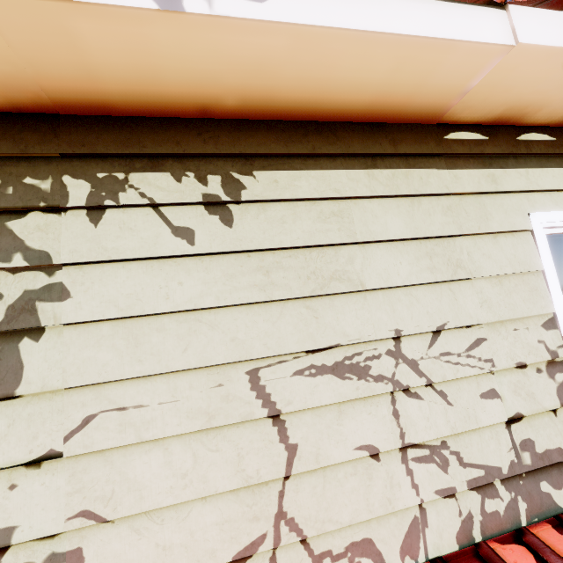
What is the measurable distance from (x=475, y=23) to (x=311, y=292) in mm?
1361

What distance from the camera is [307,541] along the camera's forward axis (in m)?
1.18

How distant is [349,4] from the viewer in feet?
3.58

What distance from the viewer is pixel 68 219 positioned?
3.98 feet

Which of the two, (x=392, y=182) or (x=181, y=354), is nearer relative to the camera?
(x=181, y=354)

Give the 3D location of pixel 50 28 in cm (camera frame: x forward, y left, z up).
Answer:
(94, 77, 85)

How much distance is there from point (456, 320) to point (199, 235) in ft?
4.55

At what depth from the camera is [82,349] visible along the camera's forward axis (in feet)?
3.73

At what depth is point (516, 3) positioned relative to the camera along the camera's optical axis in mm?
1517

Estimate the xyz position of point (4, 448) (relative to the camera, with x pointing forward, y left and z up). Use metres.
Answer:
(1.03, 1.01, -0.61)

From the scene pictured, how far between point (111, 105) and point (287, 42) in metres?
0.82

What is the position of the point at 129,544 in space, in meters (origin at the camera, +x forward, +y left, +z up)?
(1.06, 0.57, -0.99)

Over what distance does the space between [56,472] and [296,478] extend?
3.06 feet

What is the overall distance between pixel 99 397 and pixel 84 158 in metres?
1.04

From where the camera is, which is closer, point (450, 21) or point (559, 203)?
point (450, 21)

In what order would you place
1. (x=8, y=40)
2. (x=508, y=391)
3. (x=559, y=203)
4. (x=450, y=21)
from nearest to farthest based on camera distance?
(x=8, y=40)
(x=450, y=21)
(x=508, y=391)
(x=559, y=203)

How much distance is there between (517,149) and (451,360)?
1.43 metres

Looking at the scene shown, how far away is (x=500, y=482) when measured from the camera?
1.39 m

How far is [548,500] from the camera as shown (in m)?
1.42

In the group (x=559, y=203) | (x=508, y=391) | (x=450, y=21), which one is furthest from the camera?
(x=559, y=203)

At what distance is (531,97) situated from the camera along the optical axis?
1583 millimetres

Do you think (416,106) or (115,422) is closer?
(115,422)

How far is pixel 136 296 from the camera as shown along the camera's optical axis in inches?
47.5
